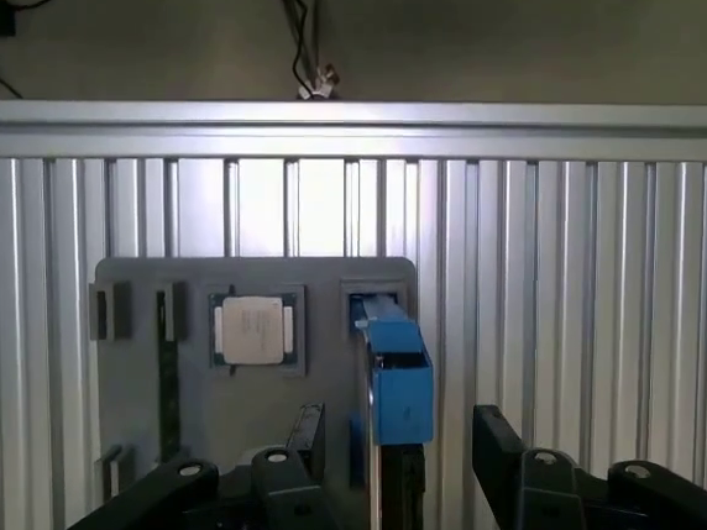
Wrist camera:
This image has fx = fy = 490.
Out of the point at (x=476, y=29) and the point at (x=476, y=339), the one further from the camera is the point at (x=476, y=29).
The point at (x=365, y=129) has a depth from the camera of 32 centimeters.
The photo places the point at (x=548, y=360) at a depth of 32 centimeters.
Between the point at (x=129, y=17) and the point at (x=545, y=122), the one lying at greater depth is the point at (x=129, y=17).
